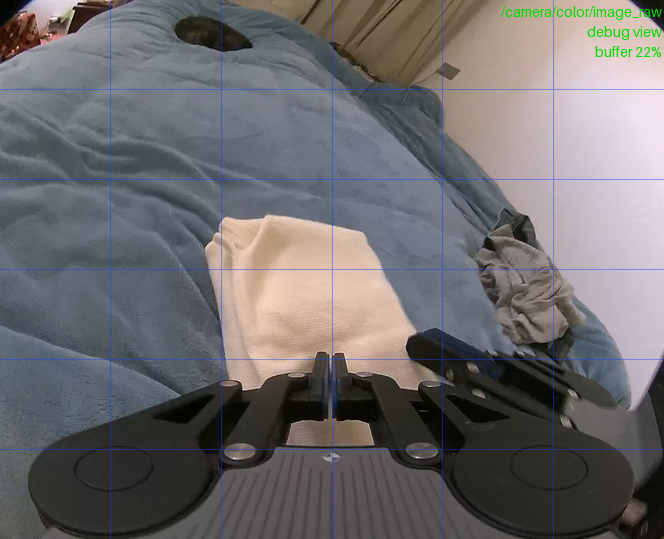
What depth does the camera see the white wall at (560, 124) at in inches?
Its depth is about 33.3 inches.
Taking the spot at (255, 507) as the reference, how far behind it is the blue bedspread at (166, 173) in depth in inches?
Just about 7.9 inches.
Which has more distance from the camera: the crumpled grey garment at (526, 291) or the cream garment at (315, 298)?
Looks like the crumpled grey garment.
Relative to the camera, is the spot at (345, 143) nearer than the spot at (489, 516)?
No
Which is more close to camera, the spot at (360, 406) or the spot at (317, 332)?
The spot at (360, 406) is the nearer one.
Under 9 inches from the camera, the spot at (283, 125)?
No
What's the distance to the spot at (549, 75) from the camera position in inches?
About 33.7 inches from the camera.
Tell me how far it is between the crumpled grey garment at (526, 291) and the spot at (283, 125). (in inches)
Close to 17.5 inches.
